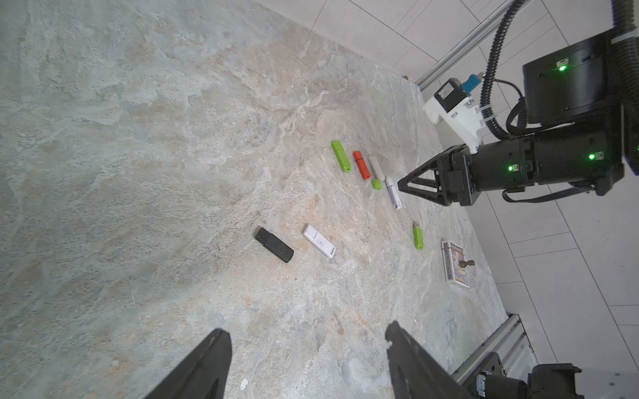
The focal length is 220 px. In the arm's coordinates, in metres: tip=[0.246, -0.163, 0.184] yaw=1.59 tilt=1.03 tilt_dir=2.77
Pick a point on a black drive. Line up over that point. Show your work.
Black drive: pixel (275, 244)
Where the gripper would land: (220, 328)
Offset right in the picture ≈ 0.050 m
Offset up in the picture ≈ 0.087 m
Picture right, in the arm's axes = (cos(yaw), sin(yaw)) = (cos(1.59), sin(1.59)) = (-0.019, 1.000)
Picture up, in the arm's axes = (-sin(yaw), cos(yaw)) = (-1.000, -0.019)
Move = offset right * picture right + offset up * picture up = 0.050 * (-0.019, 1.000) + 0.087 * (-1.000, -0.019) = (-0.088, 0.048) m
Goal = tip + move = (0.246, -0.163) + (-0.088, 0.048) = (0.158, -0.115) m
Distance to move = sqrt((-0.088)^2 + 0.048^2) = 0.100 m
Already lined up (within 0.02 m)? 0.100 >= 0.02, so no
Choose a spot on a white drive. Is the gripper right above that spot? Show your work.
White drive: pixel (319, 240)
Where the gripper would land: (220, 328)
Offset right in the picture ≈ 0.119 m
Offset up in the picture ≈ 0.105 m
Picture right, in the arm's axes = (cos(yaw), sin(yaw)) = (cos(1.59), sin(1.59)) = (-0.019, 1.000)
Picture up, in the arm's axes = (-sin(yaw), cos(yaw)) = (-1.000, -0.019)
Move = offset right * picture right + offset up * picture up = 0.119 * (-0.019, 1.000) + 0.105 * (-1.000, -0.019) = (-0.107, 0.117) m
Goal = tip + move = (0.246, -0.163) + (-0.107, 0.117) = (0.139, -0.046) m
Distance to move = sqrt((-0.107)^2 + 0.117^2) = 0.159 m
Lined up (within 0.02 m)? 0.159 >= 0.02, so no
